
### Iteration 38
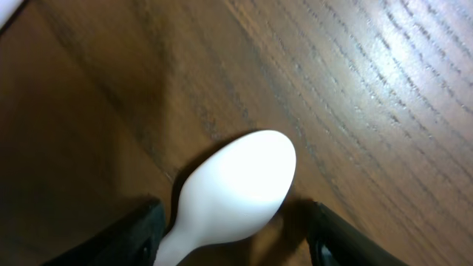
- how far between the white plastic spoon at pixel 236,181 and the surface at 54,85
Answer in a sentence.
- I'd say 0.075 m.
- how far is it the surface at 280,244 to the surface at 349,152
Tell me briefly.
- ~0.047 m

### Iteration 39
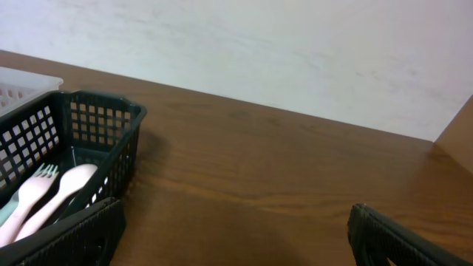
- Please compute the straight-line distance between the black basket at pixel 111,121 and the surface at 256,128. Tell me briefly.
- Approximately 0.282 m.
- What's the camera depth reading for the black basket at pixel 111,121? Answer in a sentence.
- It's about 0.338 m away.
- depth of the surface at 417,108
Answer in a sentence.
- That's 0.593 m.
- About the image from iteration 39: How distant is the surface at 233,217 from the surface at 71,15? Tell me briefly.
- roughly 0.570 m
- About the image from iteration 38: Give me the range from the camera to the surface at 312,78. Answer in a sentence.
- I'd estimate 0.084 m.
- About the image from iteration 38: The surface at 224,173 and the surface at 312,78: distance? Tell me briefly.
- Best guess: 0.046 m.
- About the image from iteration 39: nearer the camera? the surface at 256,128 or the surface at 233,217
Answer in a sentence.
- The nearer one is the surface at 233,217.
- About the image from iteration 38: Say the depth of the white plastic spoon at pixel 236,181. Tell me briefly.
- 0.088 m.
